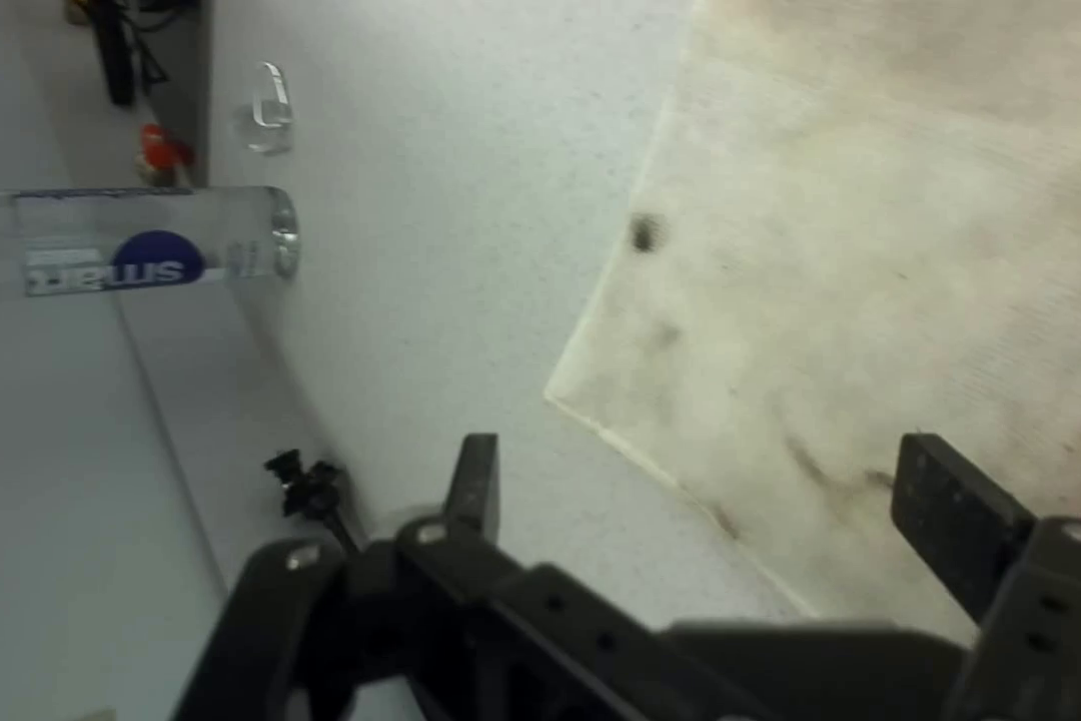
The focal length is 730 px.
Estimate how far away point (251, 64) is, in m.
0.623
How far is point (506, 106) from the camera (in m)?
0.344
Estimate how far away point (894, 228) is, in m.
0.207
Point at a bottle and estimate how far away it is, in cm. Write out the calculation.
Position in the image: (25, 243)
Edges: (101, 190), (104, 291)
Size in pixels = √((104 − 101)² + (291 − 190)²) = 101 px
Actual size ≈ 7.0 cm
Depth = focal length × actual size ÷ size in pixels = 730 × 7.0 ÷ 101 = 50.6 cm
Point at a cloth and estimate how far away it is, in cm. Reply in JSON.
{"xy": [897, 268], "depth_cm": 20.8}
